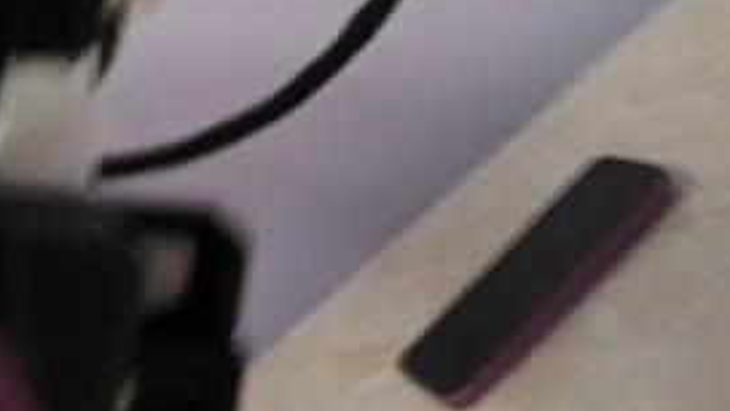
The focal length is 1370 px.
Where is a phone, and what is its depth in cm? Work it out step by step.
Location: (597, 218)
Edge pixels: (428, 389), (652, 164)
Span in the image = √((652 − 428)² + (389 − 164)²) = 317 px
Actual span ≈ 14.7 cm
Distance = focal length × actual span ÷ span in the image = 1370 × 14.7 ÷ 317 = 63.5 cm
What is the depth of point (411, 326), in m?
0.692
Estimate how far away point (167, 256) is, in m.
0.218
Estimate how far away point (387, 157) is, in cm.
81.5
